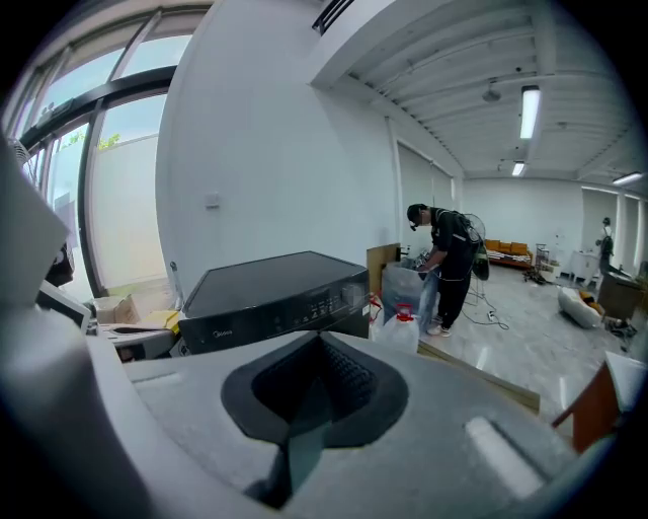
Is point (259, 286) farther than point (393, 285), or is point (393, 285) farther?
point (393, 285)

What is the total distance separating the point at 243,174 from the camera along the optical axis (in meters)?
0.889

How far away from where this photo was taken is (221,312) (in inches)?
12.04

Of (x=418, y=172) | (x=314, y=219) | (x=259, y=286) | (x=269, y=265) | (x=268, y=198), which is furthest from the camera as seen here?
(x=418, y=172)

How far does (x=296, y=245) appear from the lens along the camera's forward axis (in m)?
1.168

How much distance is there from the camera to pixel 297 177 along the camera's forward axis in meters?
1.085

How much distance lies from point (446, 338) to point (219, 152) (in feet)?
8.864

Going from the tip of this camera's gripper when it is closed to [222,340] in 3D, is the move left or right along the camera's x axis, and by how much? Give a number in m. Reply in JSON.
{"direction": "left", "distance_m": 0.232}

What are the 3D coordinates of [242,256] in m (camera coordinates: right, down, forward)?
(-0.535, 0.014, 0.972)

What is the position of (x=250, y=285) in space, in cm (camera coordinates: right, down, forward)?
(-22.9, 9.9, 46.5)

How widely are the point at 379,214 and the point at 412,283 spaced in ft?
2.687

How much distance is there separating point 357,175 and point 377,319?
50.80 inches

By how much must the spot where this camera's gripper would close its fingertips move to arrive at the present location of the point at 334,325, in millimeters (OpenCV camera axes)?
(50, 173, 352)

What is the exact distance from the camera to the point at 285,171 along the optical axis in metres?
1.030

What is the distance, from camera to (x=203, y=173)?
2.479 feet

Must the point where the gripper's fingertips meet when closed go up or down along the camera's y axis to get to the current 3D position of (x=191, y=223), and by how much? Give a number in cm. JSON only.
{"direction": "up", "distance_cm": 24.8}

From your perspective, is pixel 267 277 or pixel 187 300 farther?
pixel 267 277

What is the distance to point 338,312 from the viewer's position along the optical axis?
18.14 inches

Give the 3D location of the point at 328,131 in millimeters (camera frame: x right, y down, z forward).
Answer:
(66, -1105, 1147)

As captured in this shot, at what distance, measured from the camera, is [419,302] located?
1.320 m

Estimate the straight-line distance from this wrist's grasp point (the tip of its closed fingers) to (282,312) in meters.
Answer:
0.292

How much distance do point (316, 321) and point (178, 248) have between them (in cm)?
96.3

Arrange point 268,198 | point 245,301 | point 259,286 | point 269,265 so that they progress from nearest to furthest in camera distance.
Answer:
point 245,301, point 259,286, point 269,265, point 268,198

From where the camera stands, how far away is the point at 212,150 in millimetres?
750

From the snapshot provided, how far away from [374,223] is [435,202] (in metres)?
2.388

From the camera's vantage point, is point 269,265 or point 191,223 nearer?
point 269,265

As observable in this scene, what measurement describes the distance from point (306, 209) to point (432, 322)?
197.9 centimetres
